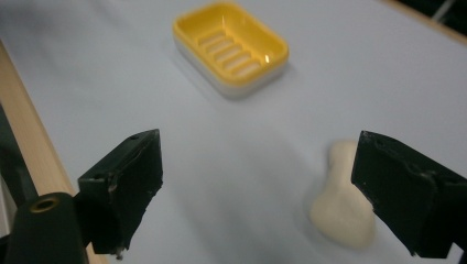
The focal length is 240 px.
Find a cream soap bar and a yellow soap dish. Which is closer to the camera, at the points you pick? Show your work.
Cream soap bar: at (338, 207), depth ≈ 19.0 cm
Yellow soap dish: at (231, 46), depth ≈ 30.3 cm
Compare the depths: 19.0 < 30.3
Answer: cream soap bar
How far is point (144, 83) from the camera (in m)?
0.280
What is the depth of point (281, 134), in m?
0.253
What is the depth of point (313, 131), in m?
0.258
